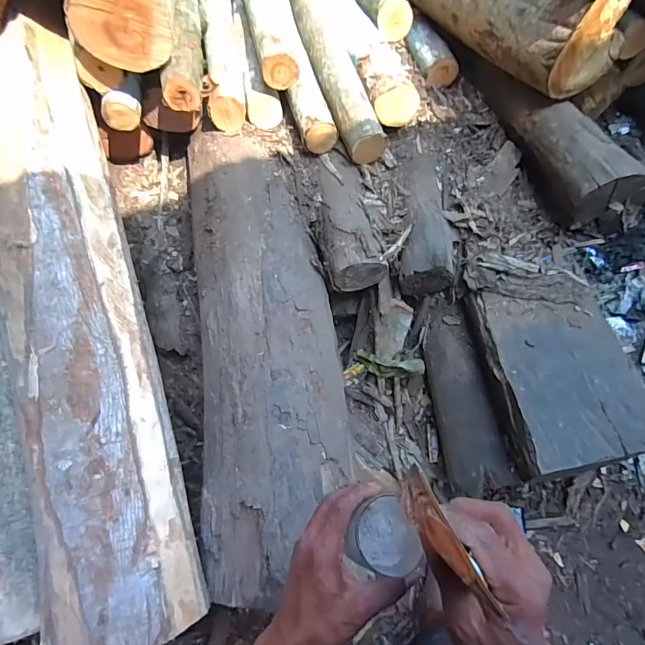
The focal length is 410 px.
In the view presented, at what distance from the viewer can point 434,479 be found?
1.25 meters

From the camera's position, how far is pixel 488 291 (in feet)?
3.66

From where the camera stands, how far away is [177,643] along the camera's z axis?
1.11m

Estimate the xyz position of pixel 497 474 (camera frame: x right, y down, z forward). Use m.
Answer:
(0.458, 0.399, 1.075)

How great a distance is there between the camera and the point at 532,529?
1235mm

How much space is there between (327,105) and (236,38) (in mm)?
341

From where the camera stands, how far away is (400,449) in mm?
1296

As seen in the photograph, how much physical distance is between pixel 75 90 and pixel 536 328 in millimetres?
1296

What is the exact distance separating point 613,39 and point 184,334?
1.39 meters

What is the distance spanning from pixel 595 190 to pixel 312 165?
0.73 meters

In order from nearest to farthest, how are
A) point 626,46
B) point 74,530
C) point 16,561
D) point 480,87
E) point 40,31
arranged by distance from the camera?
point 74,530, point 16,561, point 40,31, point 626,46, point 480,87

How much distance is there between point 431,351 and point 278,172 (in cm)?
69.0

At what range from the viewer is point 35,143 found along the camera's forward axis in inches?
33.71

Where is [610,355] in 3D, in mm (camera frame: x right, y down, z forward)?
(742, 86, 1057)

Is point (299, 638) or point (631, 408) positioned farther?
point (631, 408)

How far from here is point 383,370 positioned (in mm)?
1256

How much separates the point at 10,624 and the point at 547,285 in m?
1.41

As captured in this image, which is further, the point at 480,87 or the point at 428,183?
the point at 480,87

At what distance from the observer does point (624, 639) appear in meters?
1.16

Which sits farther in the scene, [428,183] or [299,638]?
[428,183]

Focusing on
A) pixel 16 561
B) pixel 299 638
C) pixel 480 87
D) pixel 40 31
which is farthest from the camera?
pixel 480 87

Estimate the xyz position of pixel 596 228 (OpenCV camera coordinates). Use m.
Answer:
(0.949, -0.324, 1.422)

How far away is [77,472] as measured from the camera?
2.377ft
